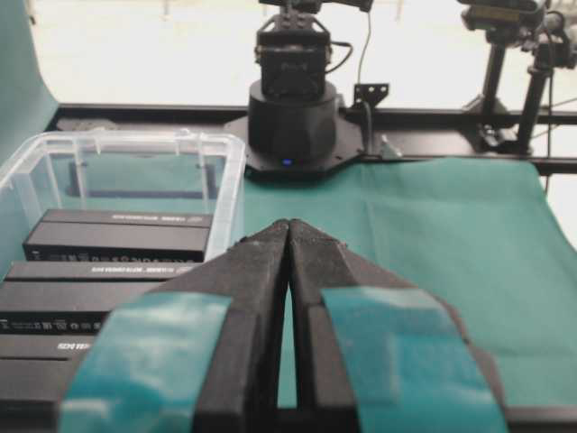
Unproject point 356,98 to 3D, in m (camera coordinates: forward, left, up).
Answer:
(0.846, -0.115, 0.168)

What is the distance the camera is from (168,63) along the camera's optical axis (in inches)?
88.92

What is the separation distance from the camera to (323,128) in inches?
29.45

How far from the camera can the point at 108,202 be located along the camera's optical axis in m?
0.528

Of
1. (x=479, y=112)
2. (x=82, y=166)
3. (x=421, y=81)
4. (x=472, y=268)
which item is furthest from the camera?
(x=421, y=81)

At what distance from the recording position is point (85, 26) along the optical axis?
2.707 metres

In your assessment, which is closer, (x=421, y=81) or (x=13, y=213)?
(x=13, y=213)

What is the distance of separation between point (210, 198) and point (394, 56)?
1931 millimetres

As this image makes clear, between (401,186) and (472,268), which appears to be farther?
(401,186)

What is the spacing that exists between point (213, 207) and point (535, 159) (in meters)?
0.502

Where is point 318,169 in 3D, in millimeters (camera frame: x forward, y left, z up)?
(741, -52, 56)

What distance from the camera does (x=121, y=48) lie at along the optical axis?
2417 millimetres

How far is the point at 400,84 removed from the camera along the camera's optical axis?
202.8 centimetres

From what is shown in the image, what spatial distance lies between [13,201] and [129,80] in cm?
173.1

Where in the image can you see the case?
(230, 172)

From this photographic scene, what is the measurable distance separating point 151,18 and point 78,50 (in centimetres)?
57.4

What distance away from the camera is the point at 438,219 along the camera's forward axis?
685 mm

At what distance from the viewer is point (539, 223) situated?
680 mm
